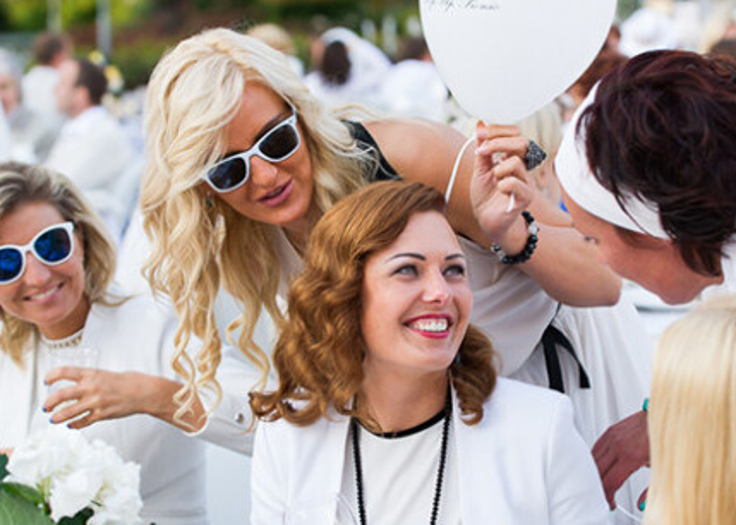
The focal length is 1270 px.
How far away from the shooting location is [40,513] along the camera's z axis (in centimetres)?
182

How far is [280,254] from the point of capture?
9.78ft

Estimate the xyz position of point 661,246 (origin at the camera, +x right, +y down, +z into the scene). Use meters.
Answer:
(0.49, -0.03, 2.09)

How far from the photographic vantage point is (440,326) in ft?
7.85

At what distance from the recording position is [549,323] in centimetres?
290

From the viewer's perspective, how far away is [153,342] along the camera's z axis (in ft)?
10.7

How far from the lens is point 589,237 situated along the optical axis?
2224 mm

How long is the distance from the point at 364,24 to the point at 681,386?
1096 inches

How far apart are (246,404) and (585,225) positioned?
3.55ft

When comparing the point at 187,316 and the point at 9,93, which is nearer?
the point at 187,316

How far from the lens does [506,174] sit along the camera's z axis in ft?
8.14

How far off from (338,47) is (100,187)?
113 inches

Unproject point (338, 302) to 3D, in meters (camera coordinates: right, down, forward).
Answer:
(-0.06, 0.08, 2.46)

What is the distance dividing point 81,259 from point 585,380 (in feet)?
4.29

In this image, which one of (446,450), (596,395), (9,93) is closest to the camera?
(446,450)

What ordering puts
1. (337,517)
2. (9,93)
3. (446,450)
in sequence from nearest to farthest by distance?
(337,517)
(446,450)
(9,93)

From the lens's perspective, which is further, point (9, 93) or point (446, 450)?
point (9, 93)

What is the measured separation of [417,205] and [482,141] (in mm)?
206

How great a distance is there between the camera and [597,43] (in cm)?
268

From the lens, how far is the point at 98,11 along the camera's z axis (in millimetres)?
35789

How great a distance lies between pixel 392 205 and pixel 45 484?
2.99 ft

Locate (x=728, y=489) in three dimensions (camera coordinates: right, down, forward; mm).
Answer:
(438, 277, 1523)
